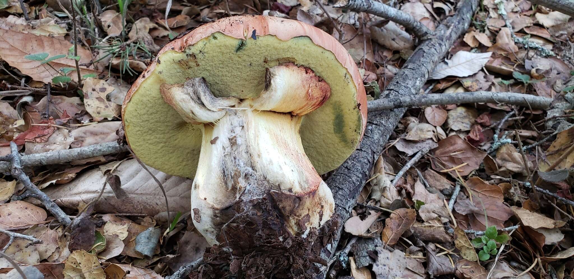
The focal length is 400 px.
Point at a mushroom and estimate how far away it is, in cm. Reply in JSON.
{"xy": [249, 117], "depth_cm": 24.8}
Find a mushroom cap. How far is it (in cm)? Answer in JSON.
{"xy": [244, 79], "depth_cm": 24.7}
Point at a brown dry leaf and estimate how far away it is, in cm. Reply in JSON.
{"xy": [131, 185], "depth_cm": 31.4}
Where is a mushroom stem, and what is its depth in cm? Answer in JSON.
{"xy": [256, 151], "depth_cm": 23.7}
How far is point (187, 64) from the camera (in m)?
0.228
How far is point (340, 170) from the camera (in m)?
0.314
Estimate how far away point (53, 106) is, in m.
0.358
